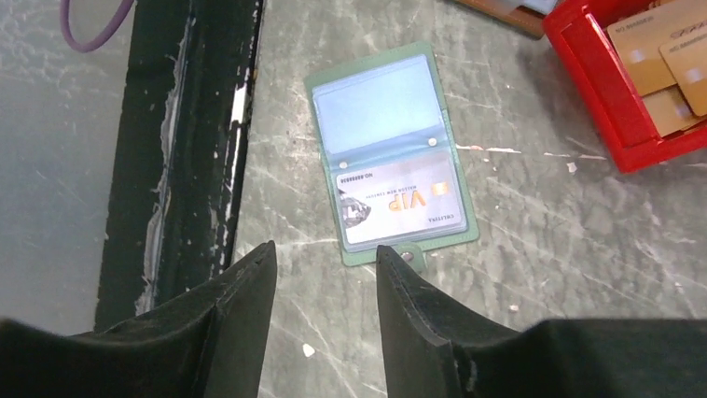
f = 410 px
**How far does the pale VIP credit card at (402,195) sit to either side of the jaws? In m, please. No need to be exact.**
right: 0.05

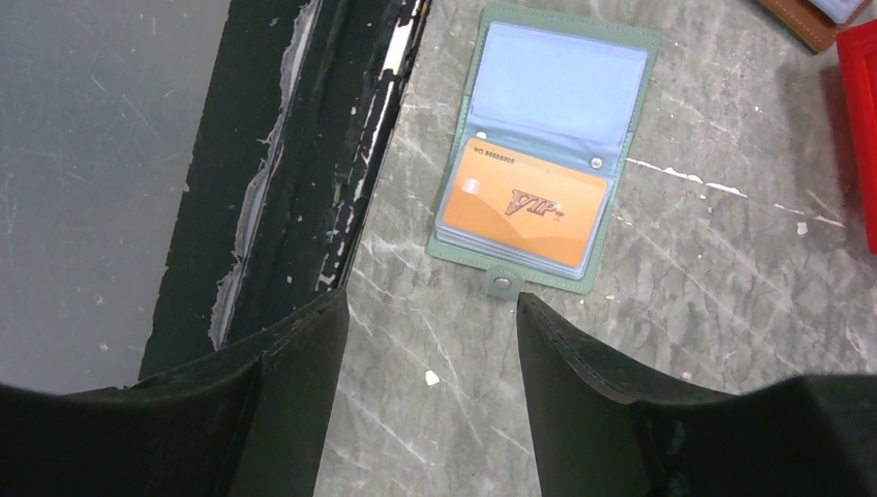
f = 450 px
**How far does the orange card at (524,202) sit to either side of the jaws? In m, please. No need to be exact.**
right: 0.05

